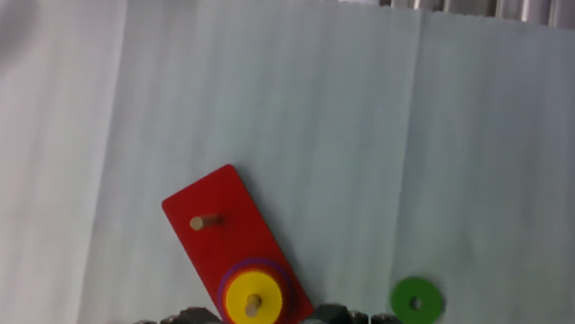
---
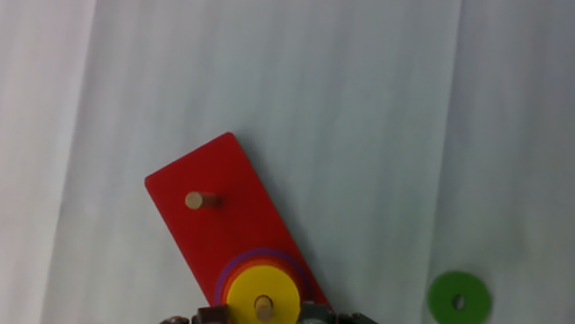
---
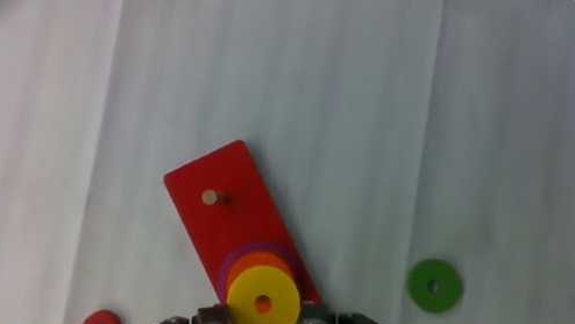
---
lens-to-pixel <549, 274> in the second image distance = 12.2 inches
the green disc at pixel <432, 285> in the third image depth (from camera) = 13.8 inches
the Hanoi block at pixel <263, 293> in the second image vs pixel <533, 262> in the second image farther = pixel <533, 262> in the second image
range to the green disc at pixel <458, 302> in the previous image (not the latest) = 12.0 inches
